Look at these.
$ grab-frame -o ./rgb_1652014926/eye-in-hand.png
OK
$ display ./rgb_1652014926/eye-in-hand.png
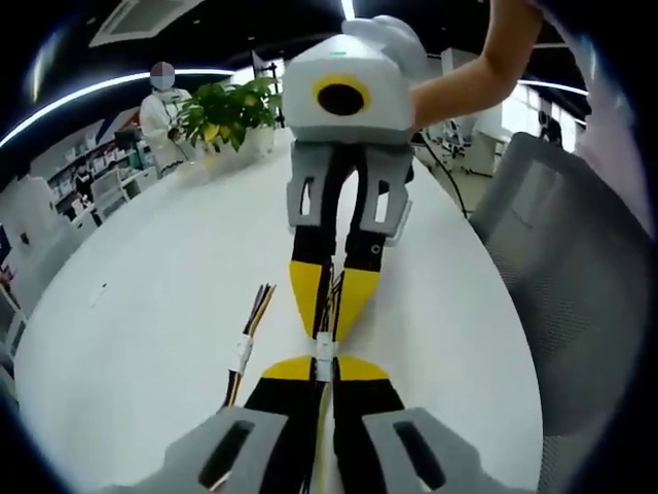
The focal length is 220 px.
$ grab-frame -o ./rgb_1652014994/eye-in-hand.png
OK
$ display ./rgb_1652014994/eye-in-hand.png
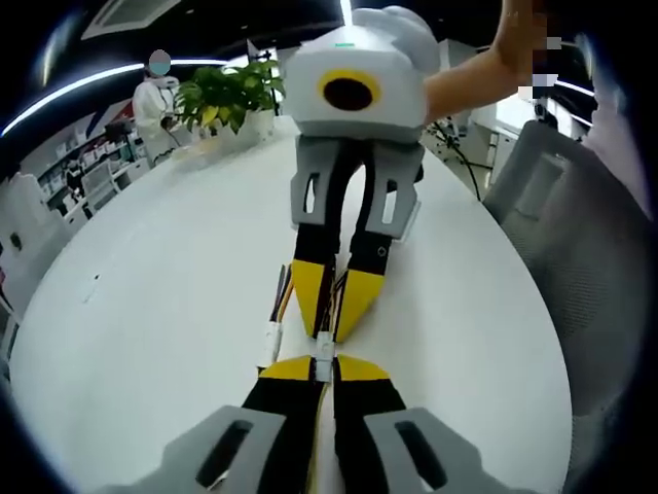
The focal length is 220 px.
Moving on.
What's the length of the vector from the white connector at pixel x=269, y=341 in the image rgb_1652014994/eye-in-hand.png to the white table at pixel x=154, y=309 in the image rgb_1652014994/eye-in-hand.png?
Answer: They're about 13.5 cm apart.
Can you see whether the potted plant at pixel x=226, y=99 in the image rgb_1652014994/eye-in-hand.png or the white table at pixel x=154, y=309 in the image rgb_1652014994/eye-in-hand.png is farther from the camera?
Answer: Farther: the potted plant
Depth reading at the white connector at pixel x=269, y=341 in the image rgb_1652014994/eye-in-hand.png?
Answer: Somewhere near 13.0 cm.
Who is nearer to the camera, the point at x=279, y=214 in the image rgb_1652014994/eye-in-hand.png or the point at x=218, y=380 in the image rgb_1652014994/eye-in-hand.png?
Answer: The point at x=218, y=380 in the image rgb_1652014994/eye-in-hand.png sits closer.
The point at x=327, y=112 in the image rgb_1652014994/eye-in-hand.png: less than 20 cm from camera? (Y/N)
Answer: Y
